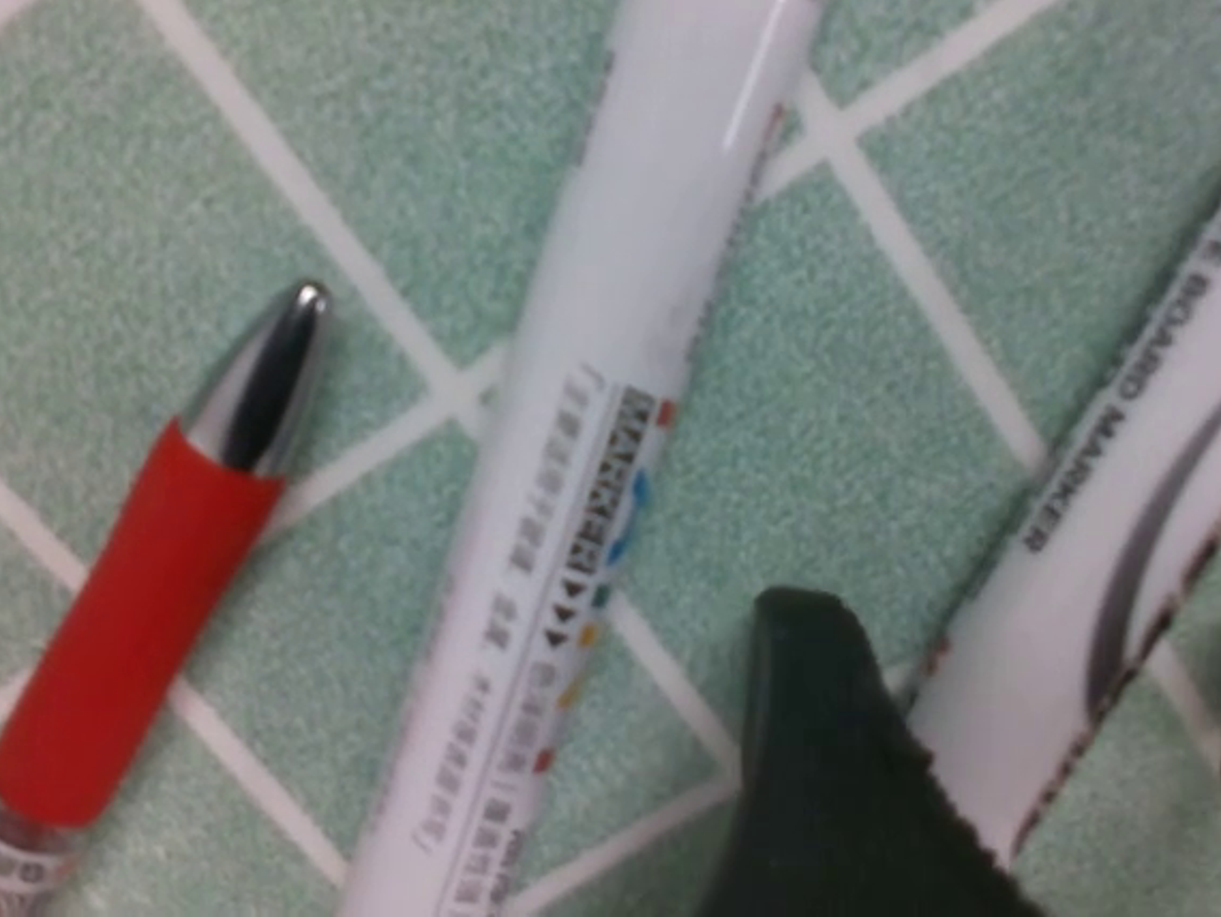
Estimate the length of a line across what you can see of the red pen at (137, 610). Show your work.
Real span ≈ 1.0 cm
Endpoints: (84, 580), (193, 641)
Span in the image = sqrt((193 - 84)^2 + (641 - 580)^2) = 125 px
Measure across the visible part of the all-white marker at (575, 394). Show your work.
Real span ≈ 1.5 cm
Endpoints: (504, 370), (671, 426)
Span in the image = sqrt((671 - 504)^2 + (426 - 370)^2) = 176 px
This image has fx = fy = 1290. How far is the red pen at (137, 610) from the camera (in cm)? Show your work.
Distance = focal length * real span / span in the image = 1290 * 1.0 / 125 = 10.3 cm
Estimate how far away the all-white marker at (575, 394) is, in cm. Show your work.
Distance = focal length * real span / span in the image = 1290 * 1.5 / 176 = 11.0 cm
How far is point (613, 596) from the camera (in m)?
0.117
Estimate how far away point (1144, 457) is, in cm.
10.4
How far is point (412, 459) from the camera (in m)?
0.113
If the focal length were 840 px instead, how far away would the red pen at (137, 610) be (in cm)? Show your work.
Distance = focal length * real span / span in the image = 840 * 1.0 / 125 = 6.7 cm
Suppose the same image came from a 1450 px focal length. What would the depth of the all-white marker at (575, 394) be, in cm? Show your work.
Distance = focal length * real span / span in the image = 1450 * 1.5 / 176 = 12.4 cm
